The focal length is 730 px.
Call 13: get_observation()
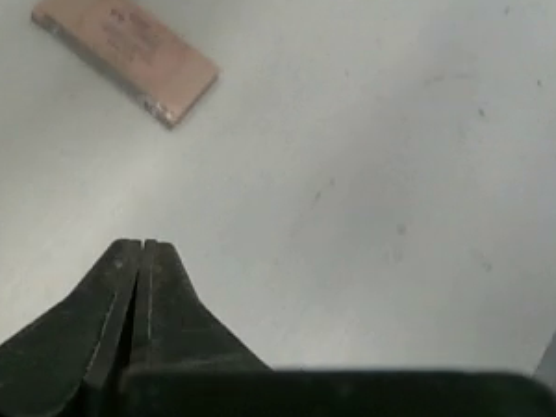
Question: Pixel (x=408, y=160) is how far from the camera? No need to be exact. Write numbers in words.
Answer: Forty-five centimetres

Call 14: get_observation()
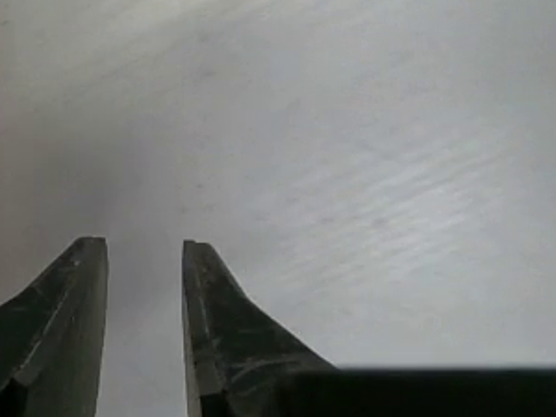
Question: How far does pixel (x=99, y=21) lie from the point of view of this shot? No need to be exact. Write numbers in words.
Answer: Nineteen centimetres

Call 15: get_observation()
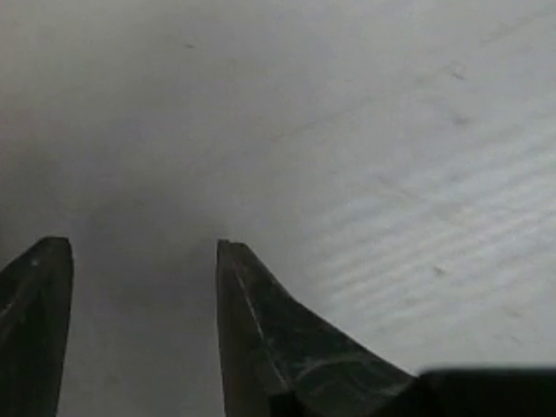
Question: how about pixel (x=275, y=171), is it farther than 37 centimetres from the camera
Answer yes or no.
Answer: No

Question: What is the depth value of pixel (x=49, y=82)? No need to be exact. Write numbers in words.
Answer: Fifteen centimetres

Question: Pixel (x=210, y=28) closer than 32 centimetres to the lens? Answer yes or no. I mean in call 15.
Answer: Yes

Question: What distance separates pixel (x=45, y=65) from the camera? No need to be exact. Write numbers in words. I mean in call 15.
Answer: Fifteen centimetres

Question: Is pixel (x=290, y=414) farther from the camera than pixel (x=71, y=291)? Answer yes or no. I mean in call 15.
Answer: No

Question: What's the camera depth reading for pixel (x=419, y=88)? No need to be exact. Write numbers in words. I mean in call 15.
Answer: Fifteen centimetres

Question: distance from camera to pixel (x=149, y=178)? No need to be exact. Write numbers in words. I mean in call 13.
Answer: Thirty-nine centimetres

